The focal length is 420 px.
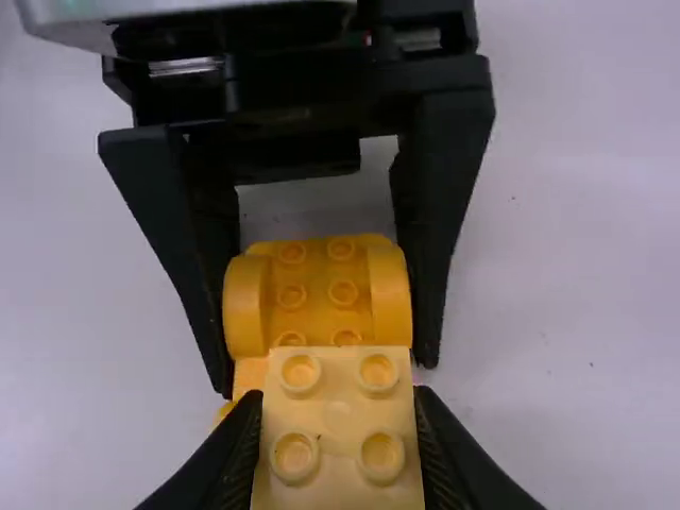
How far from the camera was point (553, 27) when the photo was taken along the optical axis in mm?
230

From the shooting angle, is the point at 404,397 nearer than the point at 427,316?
Yes

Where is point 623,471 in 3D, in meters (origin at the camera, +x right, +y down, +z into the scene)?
(0.083, 0.062, 0.121)

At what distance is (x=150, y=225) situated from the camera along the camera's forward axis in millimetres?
109

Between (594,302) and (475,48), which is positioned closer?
(475,48)

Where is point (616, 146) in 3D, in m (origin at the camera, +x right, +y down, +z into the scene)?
(0.123, -0.051, 0.184)

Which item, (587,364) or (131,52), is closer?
(131,52)

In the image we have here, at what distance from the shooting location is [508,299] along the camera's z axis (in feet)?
0.494

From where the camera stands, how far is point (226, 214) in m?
0.144

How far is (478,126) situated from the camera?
0.344 feet

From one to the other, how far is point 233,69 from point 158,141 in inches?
1.00

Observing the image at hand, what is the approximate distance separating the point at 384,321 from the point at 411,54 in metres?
0.074

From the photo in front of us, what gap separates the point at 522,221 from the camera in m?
0.167

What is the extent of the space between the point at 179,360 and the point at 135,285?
0.039m

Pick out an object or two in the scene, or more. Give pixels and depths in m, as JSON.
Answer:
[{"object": "paler yellow block", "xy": [337, 410], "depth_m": 0.086}]

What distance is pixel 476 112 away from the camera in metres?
0.103

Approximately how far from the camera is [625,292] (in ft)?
0.488

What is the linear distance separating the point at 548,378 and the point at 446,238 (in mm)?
62
